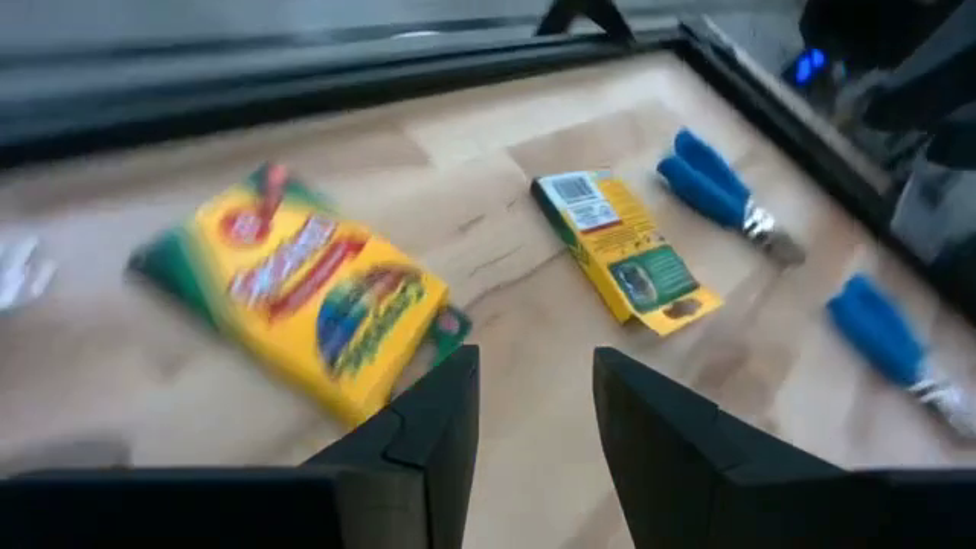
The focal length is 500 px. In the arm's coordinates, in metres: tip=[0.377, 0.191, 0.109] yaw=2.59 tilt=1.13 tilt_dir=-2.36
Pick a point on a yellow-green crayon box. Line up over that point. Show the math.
Yellow-green crayon box: at (307, 307)
Going straight down, the gripper lands at: (402, 496)
Gap right in the image ≈ -0.050 m
Gap up in the image ≈ 0.058 m
Image right, in the arm's axes = (cos(yaw), sin(yaw)) = (cos(2.59), sin(2.59)) = (-0.852, 0.524)
Image up, in the arm's axes = (-sin(yaw), cos(yaw)) = (-0.524, -0.852)
Move = gap right × image right + gap up × image up = -0.050 × (-0.852, 0.524) + 0.058 × (-0.524, -0.852) = (0.012, -0.076) m
Target = tip + move = (0.377, 0.191) + (0.012, -0.076) = (0.389, 0.115) m
Length of the move = √(0.012² + (-0.076)²) = 0.077 m
Lined up already (within 0.02 m)? 0.077 ≥ 0.02, so no
